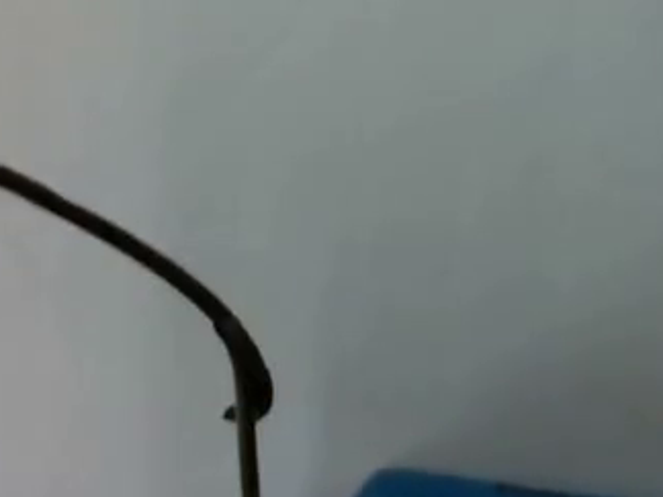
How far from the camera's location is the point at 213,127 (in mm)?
144

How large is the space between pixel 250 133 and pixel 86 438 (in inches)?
1.62

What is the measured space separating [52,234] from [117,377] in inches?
0.72

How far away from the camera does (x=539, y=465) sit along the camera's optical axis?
0.138 meters

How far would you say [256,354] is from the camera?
0.144 m

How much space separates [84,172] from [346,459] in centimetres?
4.5

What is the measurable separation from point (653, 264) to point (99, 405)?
0.066 meters

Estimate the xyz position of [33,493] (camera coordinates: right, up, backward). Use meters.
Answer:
(-0.035, -0.029, -0.153)

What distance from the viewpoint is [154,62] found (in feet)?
0.477

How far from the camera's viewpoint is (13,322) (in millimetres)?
152

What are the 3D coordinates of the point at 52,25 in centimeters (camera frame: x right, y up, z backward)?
(-3.2, 2.5, -14.8)

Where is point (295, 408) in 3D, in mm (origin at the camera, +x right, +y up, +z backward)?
(-4, -18, -144)

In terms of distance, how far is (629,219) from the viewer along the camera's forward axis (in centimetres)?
13.4

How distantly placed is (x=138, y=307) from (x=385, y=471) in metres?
0.034

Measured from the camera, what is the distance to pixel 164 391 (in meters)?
0.148

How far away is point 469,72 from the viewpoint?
0.137 m

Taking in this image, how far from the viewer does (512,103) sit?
5.34 inches

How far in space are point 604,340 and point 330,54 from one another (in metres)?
0.044
